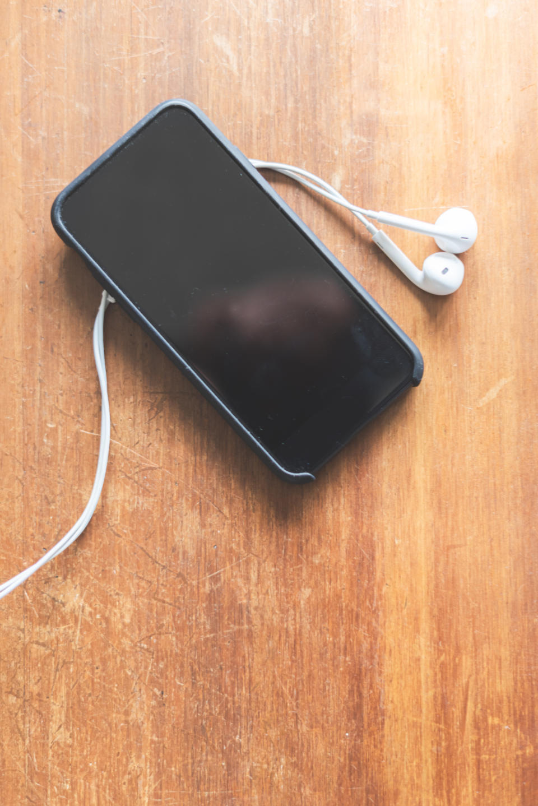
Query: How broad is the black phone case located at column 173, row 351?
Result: That'd be about 7.0 cm.
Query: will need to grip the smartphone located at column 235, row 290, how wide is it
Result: Looks like 6.9 cm.
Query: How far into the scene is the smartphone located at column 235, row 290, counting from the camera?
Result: Approximately 22.8 cm.
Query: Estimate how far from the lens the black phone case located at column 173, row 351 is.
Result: Looks like 22.8 cm.
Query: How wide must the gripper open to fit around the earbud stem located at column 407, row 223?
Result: I'd put it at 0.4 cm.
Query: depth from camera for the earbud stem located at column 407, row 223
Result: 22.7 cm.
